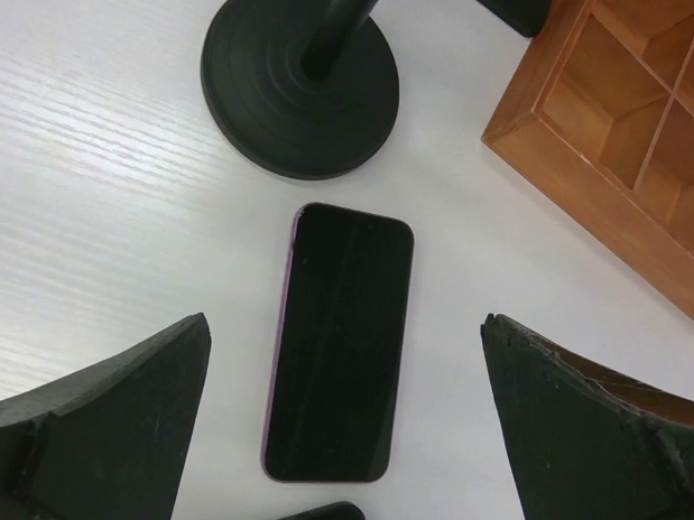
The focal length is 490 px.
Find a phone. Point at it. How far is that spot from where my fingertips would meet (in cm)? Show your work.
Where the fingertips would meet: pixel (345, 325), depth ≈ 15.0 cm
Phone: pixel (327, 437), depth ≈ 25.5 cm
Forward = object depth - fingertip depth = 25.5 - 15.0 = 10.5 cm
Right of the fingertips ≈ -1.0 cm
Down from the fingertips ≈ 7.1 cm
Total distance = √(forward² + right² + down²) = √(10.5² + (-1.0)² + 7.1²) = 12.7 cm
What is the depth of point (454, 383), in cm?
29.3
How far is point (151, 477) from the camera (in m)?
0.107
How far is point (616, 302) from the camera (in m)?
0.349
